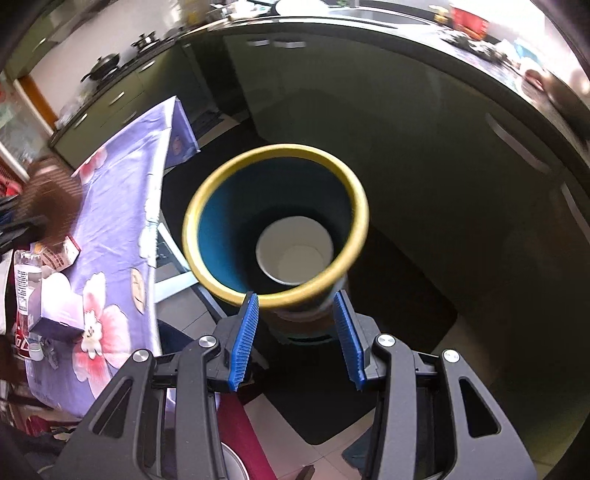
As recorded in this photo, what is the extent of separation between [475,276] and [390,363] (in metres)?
0.673

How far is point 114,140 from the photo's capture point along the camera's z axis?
1.194 ft

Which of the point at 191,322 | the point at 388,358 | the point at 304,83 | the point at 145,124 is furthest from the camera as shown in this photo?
the point at 191,322

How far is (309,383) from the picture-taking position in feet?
2.399

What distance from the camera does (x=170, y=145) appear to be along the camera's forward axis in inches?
19.01

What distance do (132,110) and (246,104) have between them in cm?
105.5

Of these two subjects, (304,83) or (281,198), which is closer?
(281,198)

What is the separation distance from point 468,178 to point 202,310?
1.072m

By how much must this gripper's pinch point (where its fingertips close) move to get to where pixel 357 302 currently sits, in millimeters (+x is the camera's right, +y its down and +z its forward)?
(246, 189, 695)

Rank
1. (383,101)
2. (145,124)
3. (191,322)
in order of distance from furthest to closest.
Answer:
1. (191,322)
2. (383,101)
3. (145,124)

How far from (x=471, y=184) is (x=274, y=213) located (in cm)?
42.3

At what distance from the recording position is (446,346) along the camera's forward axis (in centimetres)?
67.9

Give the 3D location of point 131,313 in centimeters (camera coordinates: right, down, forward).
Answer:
(-17.9, 7.8, 19.7)

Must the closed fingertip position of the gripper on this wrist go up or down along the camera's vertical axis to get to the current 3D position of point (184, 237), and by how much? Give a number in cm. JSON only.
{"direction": "up", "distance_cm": 4.4}

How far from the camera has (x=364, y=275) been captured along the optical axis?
2.811 ft

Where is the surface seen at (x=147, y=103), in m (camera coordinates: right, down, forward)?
(-1.156, -1.111, 1.275)

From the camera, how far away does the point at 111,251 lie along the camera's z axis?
243 millimetres

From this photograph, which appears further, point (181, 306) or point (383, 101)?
point (181, 306)

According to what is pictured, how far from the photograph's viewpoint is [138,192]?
0.279 meters

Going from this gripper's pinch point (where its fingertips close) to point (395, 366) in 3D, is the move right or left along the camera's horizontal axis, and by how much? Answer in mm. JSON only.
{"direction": "right", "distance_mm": 32}

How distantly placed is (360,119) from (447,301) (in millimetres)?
746

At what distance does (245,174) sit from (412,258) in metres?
0.713

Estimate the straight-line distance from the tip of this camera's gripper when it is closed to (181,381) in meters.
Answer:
0.083

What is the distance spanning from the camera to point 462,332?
68.0 centimetres

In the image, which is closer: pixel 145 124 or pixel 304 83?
pixel 145 124

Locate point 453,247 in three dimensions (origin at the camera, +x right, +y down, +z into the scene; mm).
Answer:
(464, 10, 535)

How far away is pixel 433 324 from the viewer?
0.722 metres
